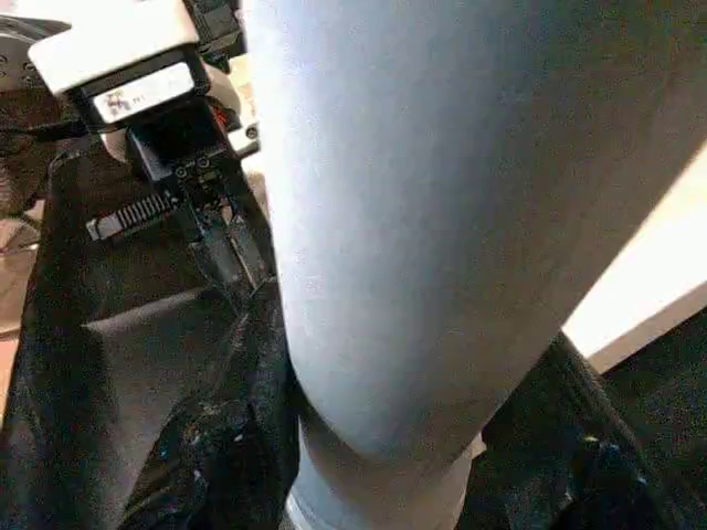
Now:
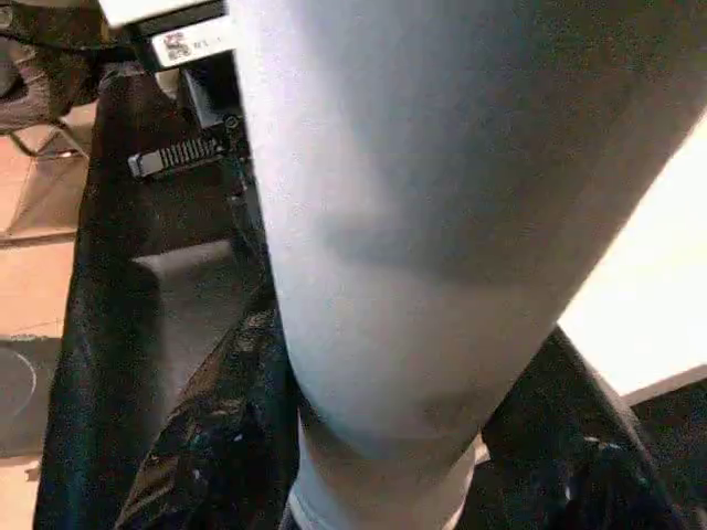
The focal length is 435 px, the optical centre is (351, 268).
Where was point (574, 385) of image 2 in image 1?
on the gripper
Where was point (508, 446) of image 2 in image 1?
on the gripper
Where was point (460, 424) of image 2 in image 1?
on the gripper
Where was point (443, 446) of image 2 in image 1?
on the gripper
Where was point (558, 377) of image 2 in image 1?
on the gripper
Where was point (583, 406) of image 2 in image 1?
on the gripper
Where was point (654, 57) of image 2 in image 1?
on the gripper
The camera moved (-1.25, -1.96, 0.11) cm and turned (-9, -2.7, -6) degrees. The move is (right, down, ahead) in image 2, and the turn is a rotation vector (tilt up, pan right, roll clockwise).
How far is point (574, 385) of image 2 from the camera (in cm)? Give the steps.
In image 1: it moves with the camera, so can't triangulate
Estimated depth ≈ 6.8 cm
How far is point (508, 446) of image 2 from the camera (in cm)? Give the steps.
In image 1: it moves with the camera, so can't triangulate
Estimated depth ≈ 7.9 cm
